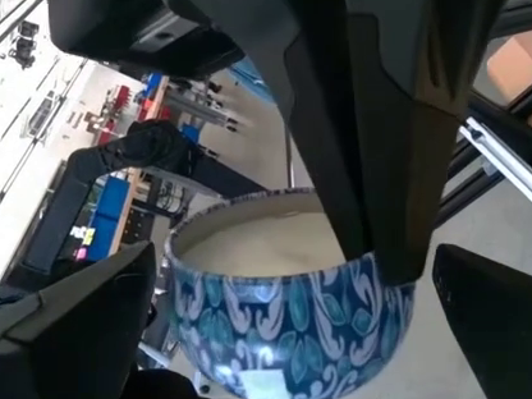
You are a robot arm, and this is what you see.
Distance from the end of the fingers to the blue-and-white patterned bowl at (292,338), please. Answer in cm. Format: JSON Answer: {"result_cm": 3.3}
